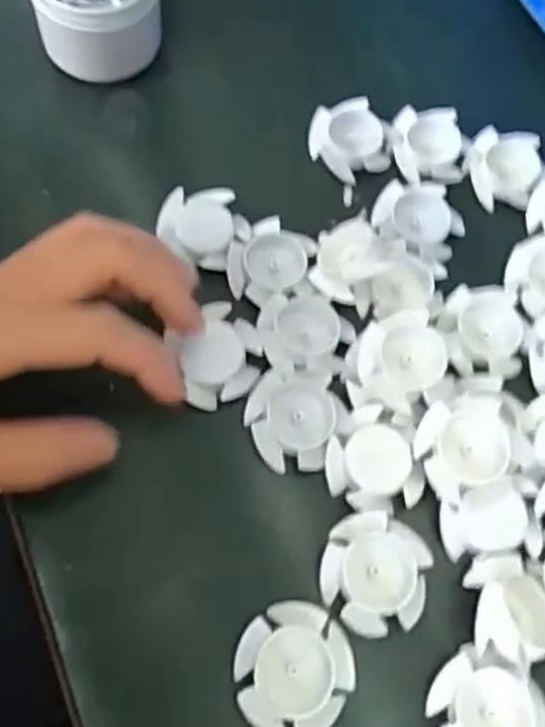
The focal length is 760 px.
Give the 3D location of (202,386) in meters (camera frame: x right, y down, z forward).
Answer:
(-0.028, 0.008, 0.321)

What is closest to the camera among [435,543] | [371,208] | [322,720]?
[322,720]

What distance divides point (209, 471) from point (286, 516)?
0.116ft

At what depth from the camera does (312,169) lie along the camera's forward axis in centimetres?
36.7

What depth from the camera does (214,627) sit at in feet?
1.027

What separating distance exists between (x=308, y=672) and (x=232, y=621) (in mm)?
34

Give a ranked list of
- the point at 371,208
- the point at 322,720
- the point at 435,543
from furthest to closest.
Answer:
the point at 371,208, the point at 435,543, the point at 322,720

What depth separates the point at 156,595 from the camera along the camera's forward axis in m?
0.313

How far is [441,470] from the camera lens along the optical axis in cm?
30.8

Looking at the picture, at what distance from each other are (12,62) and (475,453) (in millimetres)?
292

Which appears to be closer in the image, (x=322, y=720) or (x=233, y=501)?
(x=322, y=720)

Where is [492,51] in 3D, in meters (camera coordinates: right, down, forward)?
(0.127, -0.179, 0.413)

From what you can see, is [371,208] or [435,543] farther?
[371,208]

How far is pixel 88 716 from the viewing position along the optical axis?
29.9cm

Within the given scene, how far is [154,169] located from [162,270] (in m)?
0.107

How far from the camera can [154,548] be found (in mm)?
316

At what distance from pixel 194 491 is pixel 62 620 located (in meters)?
0.065

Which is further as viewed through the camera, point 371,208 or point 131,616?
point 371,208

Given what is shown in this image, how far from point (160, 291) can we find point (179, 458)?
0.073 metres

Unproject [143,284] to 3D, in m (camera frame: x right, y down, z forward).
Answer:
(-0.047, -0.030, 0.279)

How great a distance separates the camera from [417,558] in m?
0.304

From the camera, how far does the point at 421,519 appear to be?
31.9cm

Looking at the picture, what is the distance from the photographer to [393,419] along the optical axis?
0.323 metres
